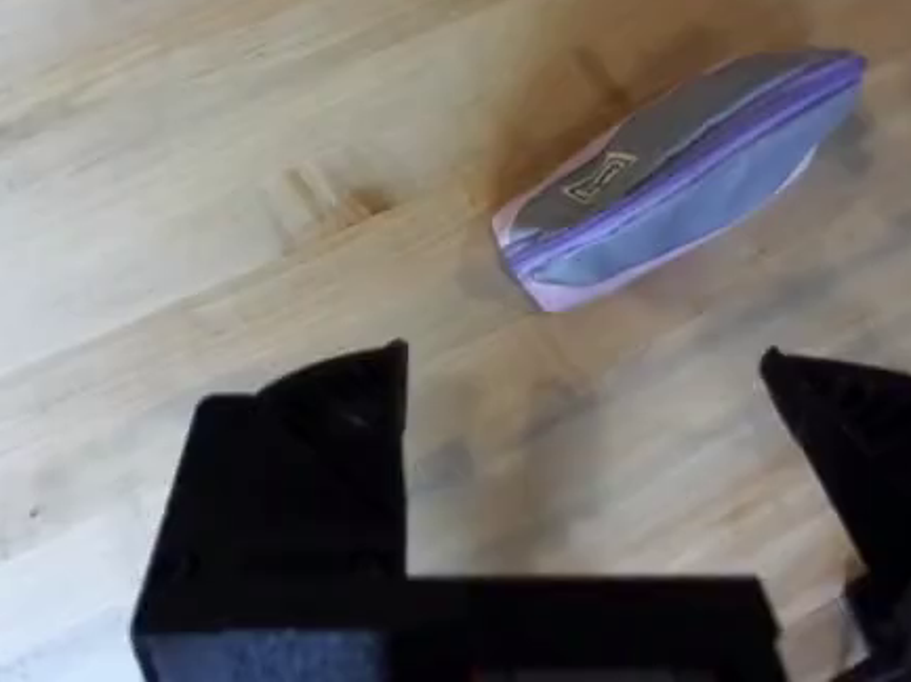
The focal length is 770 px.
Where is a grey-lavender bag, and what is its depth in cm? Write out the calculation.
Pixel: (707, 152)
Opposite edges: (509, 268), (863, 65)
Apparent span = sqrt((863 - 509)^2 + (268 - 65)^2) = 408 px
Real span ≈ 20.9 cm
Depth = focal length * real span / apparent span = 770 * 20.9 / 408 = 39.4 cm
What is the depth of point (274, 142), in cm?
44.2
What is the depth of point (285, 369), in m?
0.430
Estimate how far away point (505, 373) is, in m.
0.445
